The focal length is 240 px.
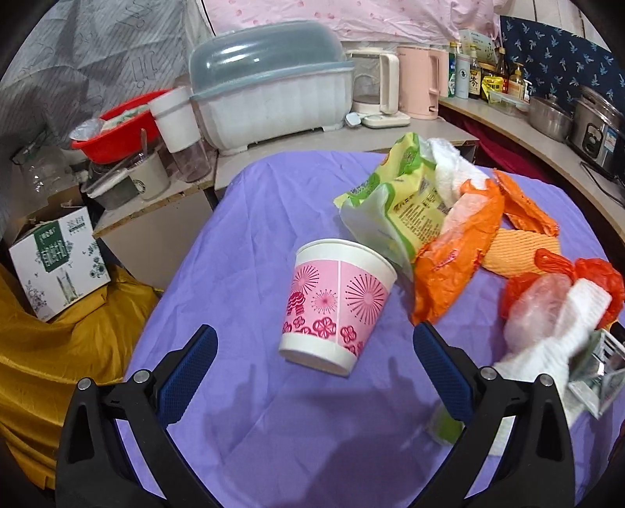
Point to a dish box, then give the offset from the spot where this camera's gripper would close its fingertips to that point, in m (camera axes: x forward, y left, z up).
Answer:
(270, 90), offset (0.295, 0.093, 0.385)

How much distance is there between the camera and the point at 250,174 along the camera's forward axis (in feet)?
1.224

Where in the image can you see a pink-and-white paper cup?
(338, 305)

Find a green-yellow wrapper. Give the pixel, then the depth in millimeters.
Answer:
(395,199), 174 millimeters

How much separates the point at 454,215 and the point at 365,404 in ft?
0.501

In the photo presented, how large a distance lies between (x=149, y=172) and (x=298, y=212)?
37.1cm

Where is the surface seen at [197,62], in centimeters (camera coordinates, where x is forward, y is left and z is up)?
(37.2, 26.5, 43.8)

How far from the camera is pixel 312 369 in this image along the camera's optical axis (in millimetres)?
167

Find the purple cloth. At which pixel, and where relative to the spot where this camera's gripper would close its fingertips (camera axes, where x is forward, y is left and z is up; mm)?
(274,410), offset (18, 29, -81)

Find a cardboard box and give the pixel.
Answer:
(59, 262)

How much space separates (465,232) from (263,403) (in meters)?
0.196

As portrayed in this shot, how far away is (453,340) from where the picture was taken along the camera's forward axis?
0.166 metres

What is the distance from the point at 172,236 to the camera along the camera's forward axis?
0.503m

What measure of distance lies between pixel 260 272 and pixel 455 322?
7.48 inches

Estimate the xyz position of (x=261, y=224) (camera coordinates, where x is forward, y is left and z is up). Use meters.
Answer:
(0.285, 0.063, 0.035)

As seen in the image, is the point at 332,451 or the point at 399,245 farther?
the point at 399,245

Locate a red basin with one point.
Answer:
(122, 128)

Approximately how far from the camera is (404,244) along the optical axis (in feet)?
0.571

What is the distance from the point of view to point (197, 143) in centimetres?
41.7

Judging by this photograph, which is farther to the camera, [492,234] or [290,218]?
[290,218]

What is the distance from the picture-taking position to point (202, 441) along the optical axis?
130 mm

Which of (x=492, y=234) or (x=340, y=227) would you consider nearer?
(x=492, y=234)

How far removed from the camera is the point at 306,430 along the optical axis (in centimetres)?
13.6
